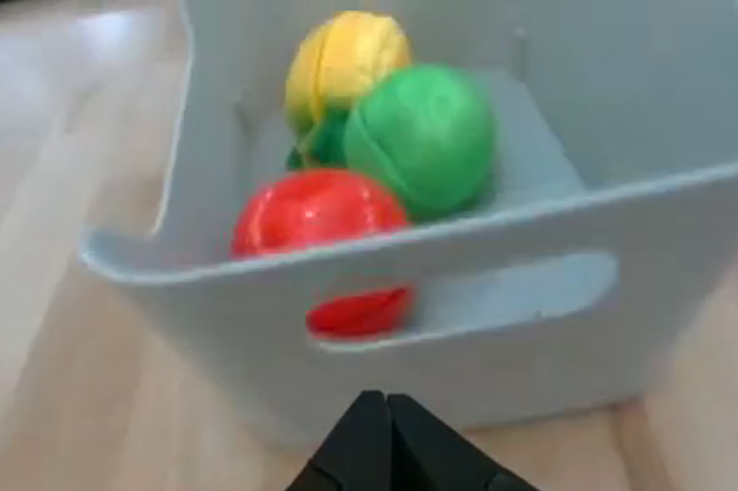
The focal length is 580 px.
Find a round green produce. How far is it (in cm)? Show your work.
Pixel: (419, 140)
Edges: (372, 91), (485, 187)
Size in pixels = √((485 - 372)² + (187 - 91)²) = 148 px
True size ≈ 4.7 cm
Depth = focal length × true size / size in pixels = 580 × 4.7 / 148 = 18.4 cm
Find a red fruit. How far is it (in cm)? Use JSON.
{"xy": [324, 208], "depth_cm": 16.1}
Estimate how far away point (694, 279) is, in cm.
11.4
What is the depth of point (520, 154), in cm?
21.5
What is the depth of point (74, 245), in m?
0.244
